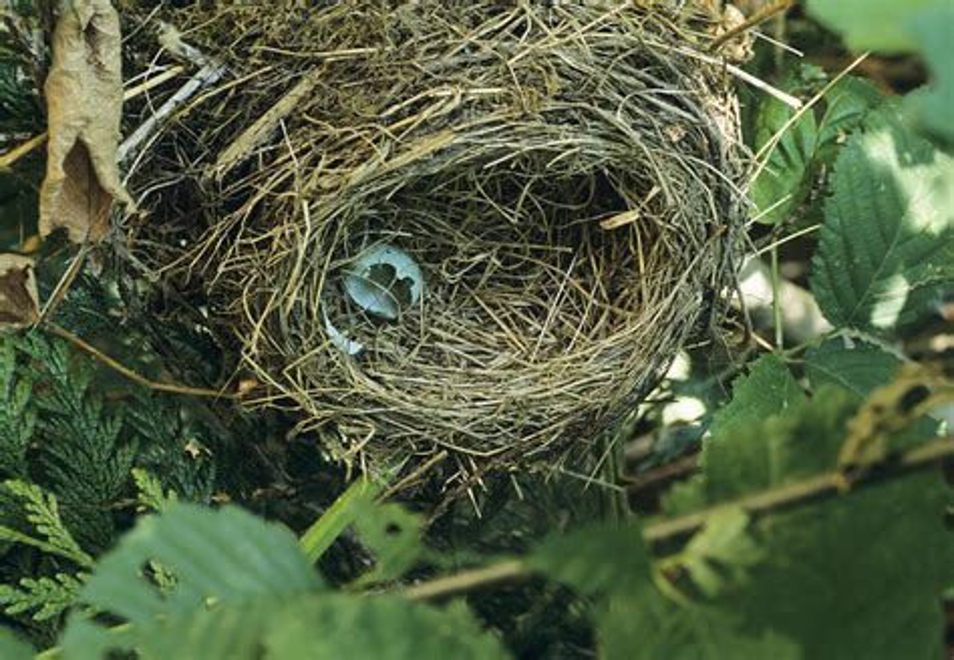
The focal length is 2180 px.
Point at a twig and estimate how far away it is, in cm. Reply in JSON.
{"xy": [131, 373], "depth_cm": 58.6}
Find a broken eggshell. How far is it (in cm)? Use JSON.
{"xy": [385, 282], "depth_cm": 61.2}
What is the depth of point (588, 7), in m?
0.590
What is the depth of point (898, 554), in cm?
36.5
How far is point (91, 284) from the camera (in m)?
0.593
